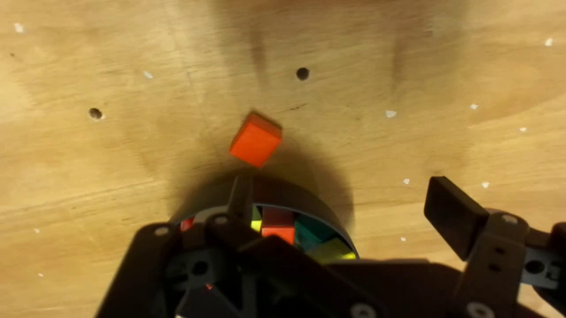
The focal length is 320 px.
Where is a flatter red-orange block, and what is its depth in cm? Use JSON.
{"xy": [256, 141], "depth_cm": 24.4}
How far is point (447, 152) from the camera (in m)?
0.273
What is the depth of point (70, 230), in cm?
31.9
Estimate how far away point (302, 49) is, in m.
0.222
